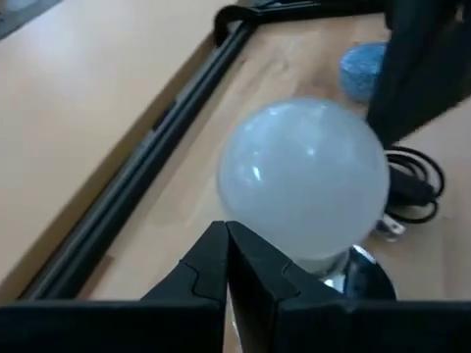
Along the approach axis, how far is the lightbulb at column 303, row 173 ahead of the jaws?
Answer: Roughly 0.4 inches ahead of the tips.
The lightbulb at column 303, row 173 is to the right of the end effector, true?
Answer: Yes
